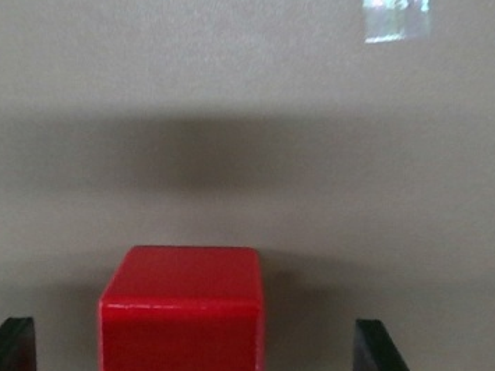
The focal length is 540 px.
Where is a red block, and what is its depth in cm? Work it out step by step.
Pixel: (180, 308)
Opposite edges: (99, 348), (262, 348)
Size in pixels = 262 - 99 = 163 px
Actual size ≈ 4.8 cm
Distance from the camera = focal length × actual size / size in pixels = 540 × 4.8 / 163 = 15.9 cm
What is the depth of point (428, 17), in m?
0.195
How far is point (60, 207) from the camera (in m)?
0.204
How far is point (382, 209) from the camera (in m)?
0.203
